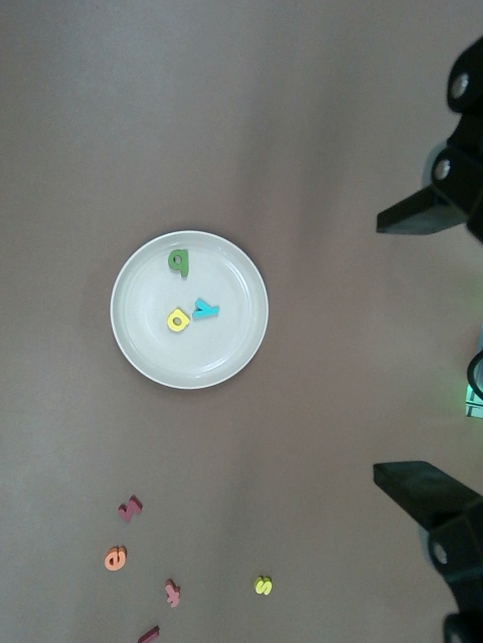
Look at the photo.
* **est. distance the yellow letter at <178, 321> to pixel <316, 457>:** 0.29 m
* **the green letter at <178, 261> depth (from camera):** 0.50 m
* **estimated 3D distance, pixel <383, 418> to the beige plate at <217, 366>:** 0.28 m
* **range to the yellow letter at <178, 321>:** 0.50 m
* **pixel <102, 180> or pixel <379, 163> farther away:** pixel <379, 163>
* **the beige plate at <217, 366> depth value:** 0.52 m
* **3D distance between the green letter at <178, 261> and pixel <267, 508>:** 0.37 m
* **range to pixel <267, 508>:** 0.56 m
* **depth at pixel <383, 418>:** 0.60 m
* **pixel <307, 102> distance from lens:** 0.53 m
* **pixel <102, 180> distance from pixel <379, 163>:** 0.38 m
